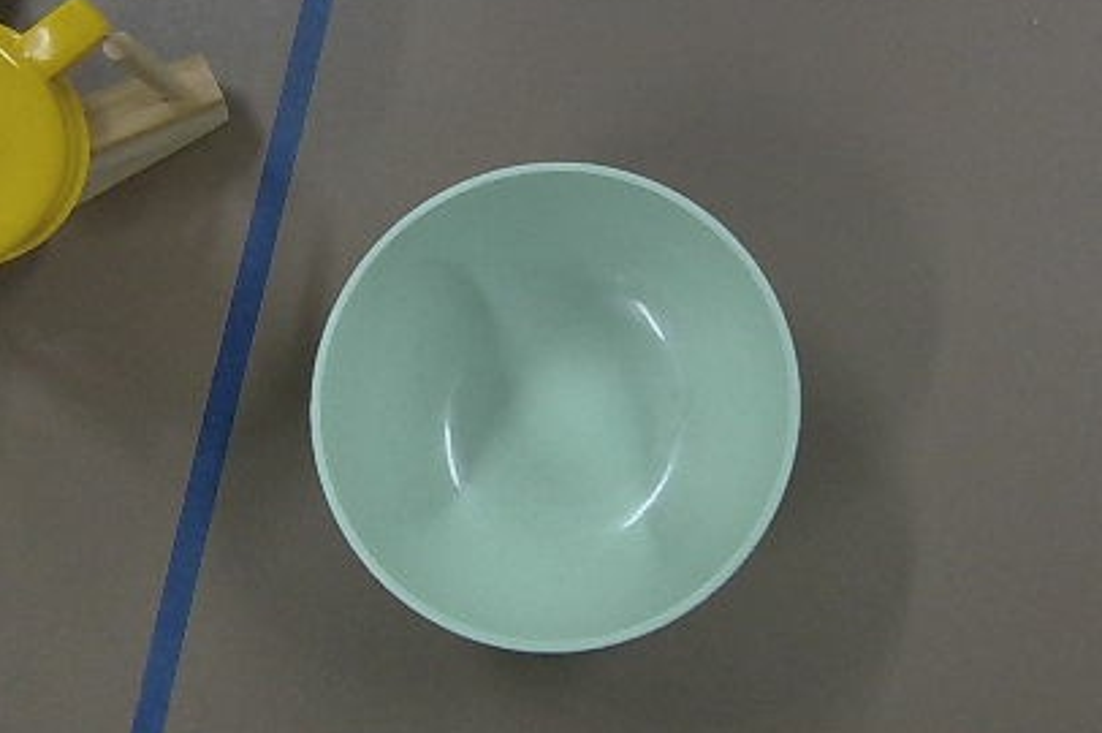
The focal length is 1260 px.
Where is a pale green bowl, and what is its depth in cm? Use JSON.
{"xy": [557, 389], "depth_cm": 39.2}
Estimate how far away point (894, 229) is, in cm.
40.2
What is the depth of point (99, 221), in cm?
42.0
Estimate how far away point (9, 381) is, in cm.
41.3
